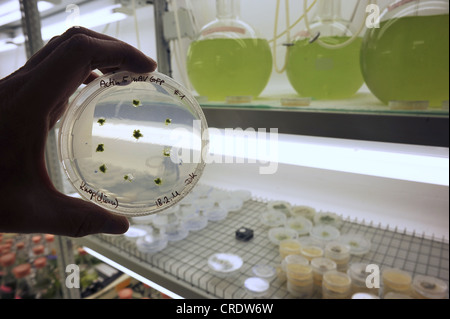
How wide do my fingers need to spread to hold the petri dish at (133, 143)? I need it in m.
0.092 meters

